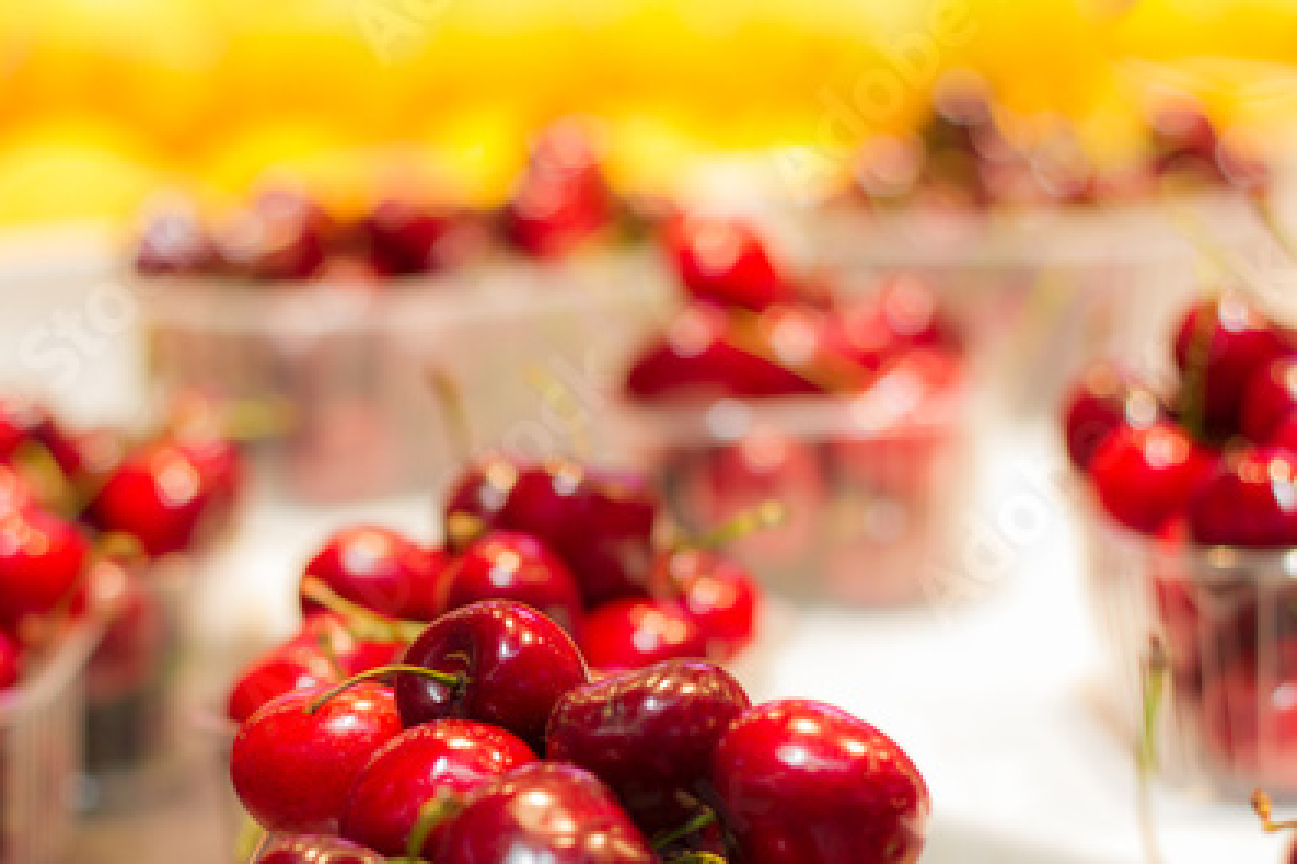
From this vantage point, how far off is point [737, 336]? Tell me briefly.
Maybe 66.9 centimetres.
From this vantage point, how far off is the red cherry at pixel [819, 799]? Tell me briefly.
Maybe 36.0 centimetres.
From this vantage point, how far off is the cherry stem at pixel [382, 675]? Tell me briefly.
Maybe 40.8 centimetres.
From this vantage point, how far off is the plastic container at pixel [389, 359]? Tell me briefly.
Maybe 75.4 centimetres.
